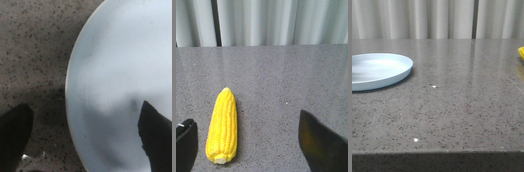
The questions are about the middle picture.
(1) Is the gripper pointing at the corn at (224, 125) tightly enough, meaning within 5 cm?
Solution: no
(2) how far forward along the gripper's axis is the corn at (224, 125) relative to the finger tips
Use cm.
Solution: 15.8
